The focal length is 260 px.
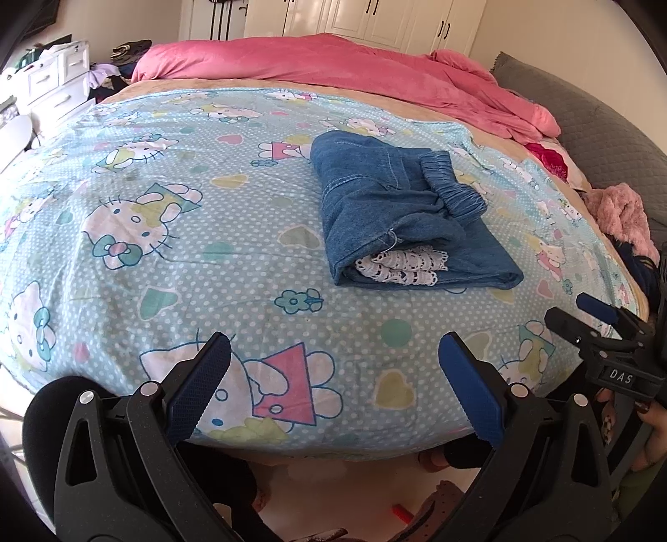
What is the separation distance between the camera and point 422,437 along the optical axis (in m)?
0.141

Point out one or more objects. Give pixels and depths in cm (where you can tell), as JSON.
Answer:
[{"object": "pink duvet", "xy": [342, 67], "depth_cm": 59.7}, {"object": "light-blue cartoon bedsheet", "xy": [188, 234], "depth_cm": 17.6}, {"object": "grey headboard", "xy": [600, 138]}, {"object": "blue denim pants", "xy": [400, 217], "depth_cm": 14.6}]

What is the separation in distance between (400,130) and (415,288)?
1.205 feet

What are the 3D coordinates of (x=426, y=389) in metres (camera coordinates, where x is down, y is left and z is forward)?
(0.082, -0.062, 0.148)

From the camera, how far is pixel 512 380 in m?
0.161

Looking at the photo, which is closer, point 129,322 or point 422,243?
point 129,322

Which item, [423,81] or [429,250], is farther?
[423,81]

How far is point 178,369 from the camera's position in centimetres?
7.6

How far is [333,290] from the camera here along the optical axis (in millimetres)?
170

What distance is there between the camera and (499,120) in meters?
0.838

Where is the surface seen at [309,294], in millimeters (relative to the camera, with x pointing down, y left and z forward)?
(19, 15, 165)

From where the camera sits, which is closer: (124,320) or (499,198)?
(124,320)

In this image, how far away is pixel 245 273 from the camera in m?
0.166

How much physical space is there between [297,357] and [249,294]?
0.051 metres

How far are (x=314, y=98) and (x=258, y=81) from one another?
233 millimetres

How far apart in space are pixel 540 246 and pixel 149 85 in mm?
1043

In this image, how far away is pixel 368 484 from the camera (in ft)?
1.374

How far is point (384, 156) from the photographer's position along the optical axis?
0.205 metres
